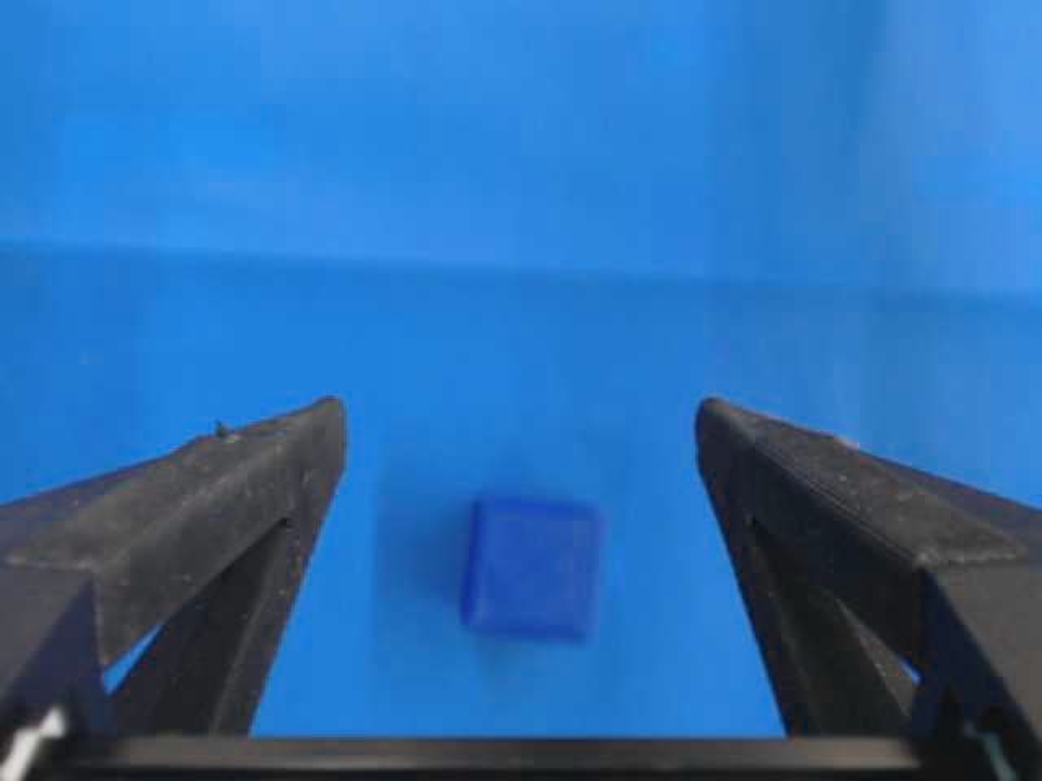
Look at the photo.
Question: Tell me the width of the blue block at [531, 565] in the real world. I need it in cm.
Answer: Around 4.4 cm across.

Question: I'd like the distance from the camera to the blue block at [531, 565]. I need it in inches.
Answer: I'd say 12.2 in.

